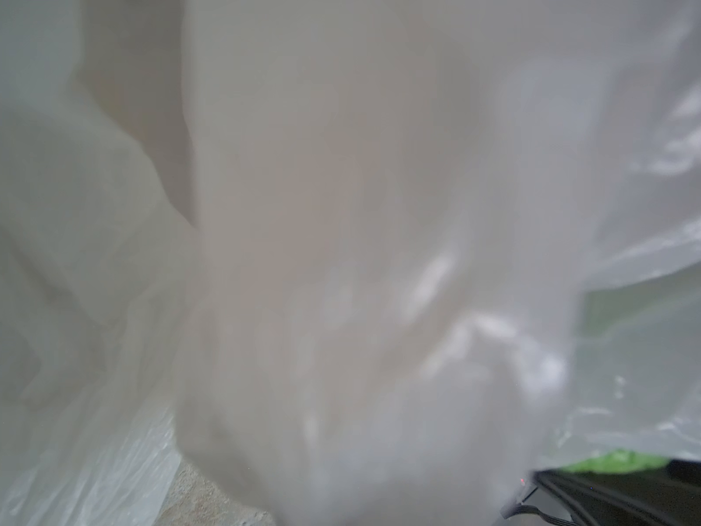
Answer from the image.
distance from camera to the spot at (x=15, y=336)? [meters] Maybe 0.101 m.
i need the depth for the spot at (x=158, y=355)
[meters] It's about 0.131 m away.
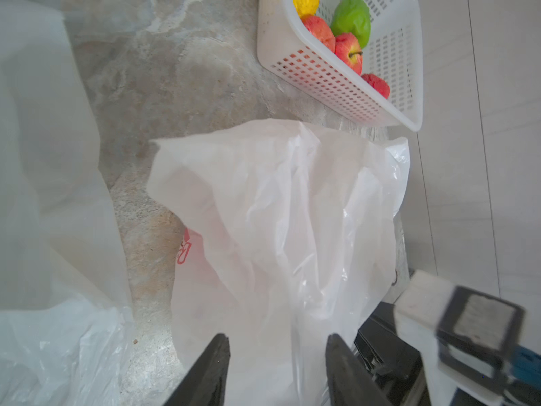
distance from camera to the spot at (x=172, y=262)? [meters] Maybe 0.241 m.
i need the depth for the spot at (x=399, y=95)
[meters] It's about 0.445 m away.
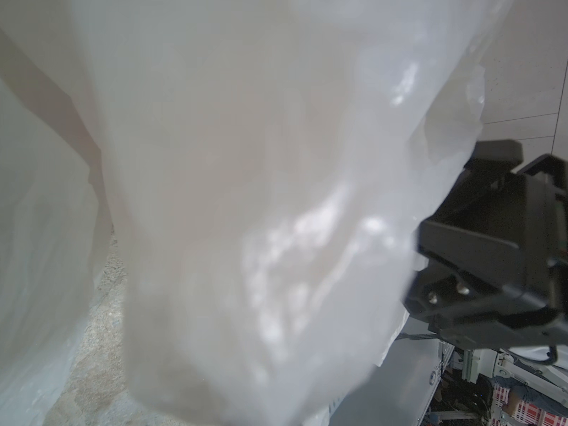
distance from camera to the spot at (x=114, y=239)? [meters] Maybe 0.143 m.
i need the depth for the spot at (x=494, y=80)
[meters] It's about 0.508 m away.
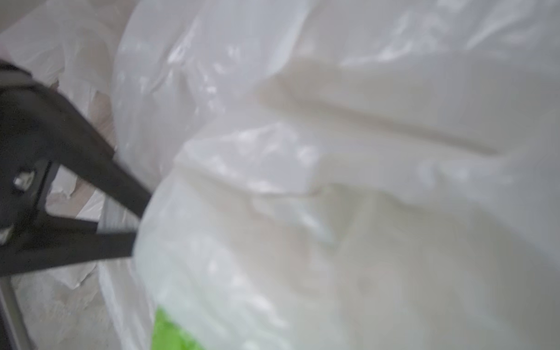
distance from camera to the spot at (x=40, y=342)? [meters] Maybe 0.304 m.
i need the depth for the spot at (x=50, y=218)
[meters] It's about 0.138 m away.
